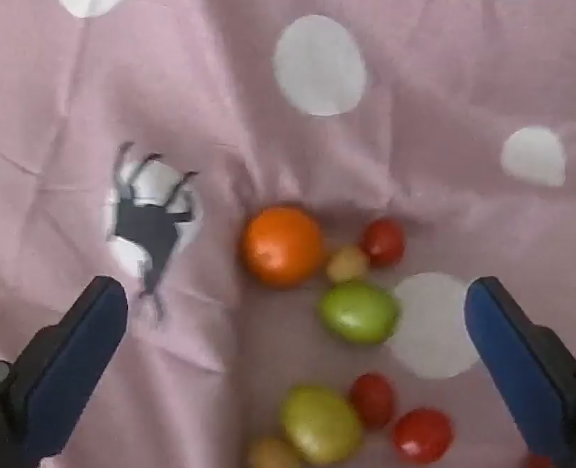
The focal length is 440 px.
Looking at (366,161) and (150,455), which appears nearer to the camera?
(150,455)

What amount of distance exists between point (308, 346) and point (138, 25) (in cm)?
22.7

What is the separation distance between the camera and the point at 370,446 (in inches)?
8.15

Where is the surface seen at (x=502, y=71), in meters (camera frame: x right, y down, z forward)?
(0.157, -0.113, 0.272)

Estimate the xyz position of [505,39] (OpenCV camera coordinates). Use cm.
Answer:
(15.2, -13.0, 25.2)

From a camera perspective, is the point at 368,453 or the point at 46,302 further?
the point at 46,302

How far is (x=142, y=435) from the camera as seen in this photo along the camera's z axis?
199 mm

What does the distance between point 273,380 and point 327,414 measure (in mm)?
45

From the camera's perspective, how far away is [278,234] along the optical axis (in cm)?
23.4

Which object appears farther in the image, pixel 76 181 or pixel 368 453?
pixel 76 181

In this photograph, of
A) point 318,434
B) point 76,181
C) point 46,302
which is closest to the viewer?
point 318,434

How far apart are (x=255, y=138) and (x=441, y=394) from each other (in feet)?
0.596

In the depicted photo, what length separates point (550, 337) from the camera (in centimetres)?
8.1

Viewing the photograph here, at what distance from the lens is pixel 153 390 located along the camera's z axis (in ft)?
0.701

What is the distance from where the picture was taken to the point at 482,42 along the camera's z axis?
0.845 ft

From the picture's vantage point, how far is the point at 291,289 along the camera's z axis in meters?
0.255

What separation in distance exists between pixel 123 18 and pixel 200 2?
67mm

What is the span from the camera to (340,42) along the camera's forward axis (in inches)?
10.69

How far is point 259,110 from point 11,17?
0.680 feet

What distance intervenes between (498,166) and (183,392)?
0.887 ft

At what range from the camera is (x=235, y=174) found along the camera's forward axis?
0.249 m

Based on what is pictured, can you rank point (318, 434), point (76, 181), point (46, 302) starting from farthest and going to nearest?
point (76, 181), point (46, 302), point (318, 434)

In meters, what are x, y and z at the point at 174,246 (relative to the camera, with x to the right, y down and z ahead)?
(-0.060, 0.008, 0.222)
